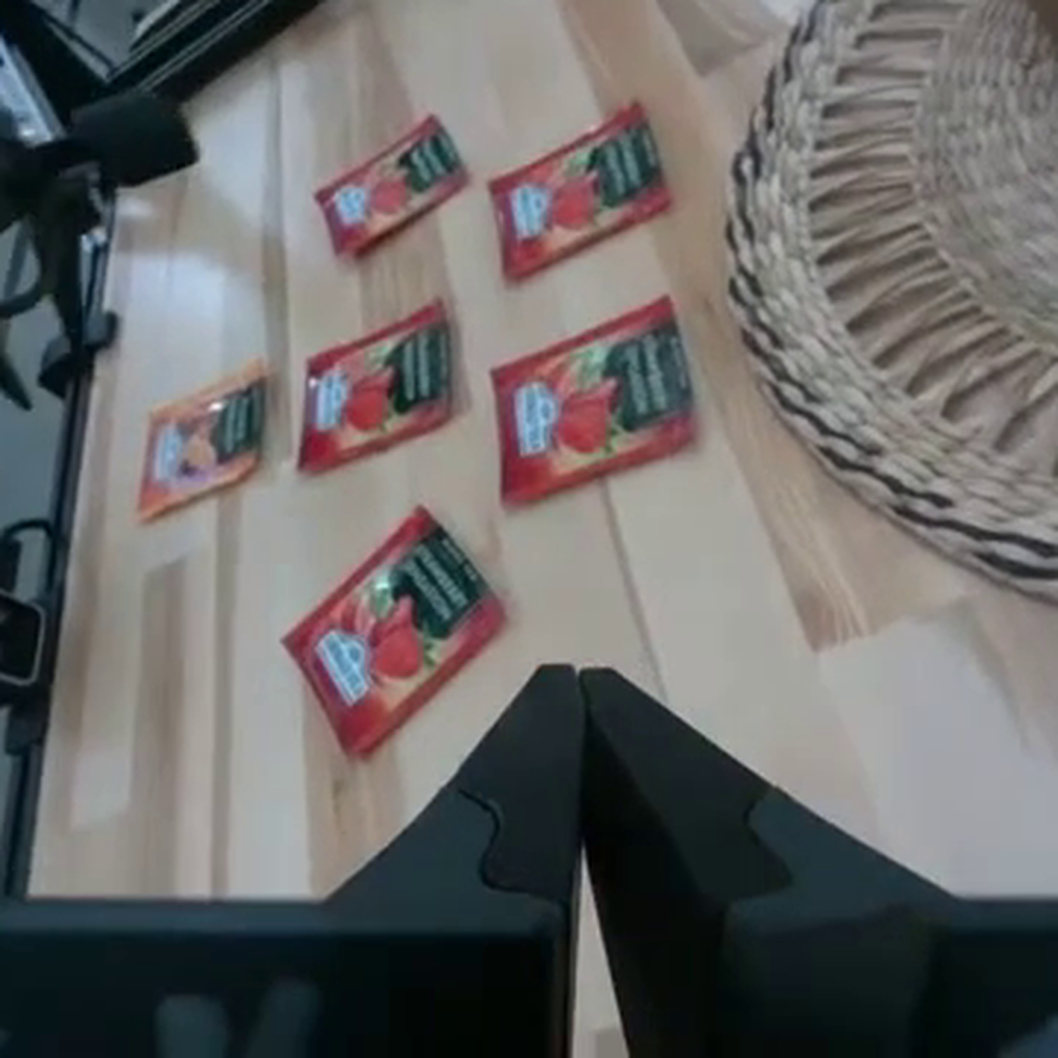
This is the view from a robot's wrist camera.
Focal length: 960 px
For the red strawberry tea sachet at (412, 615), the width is 73 mm.
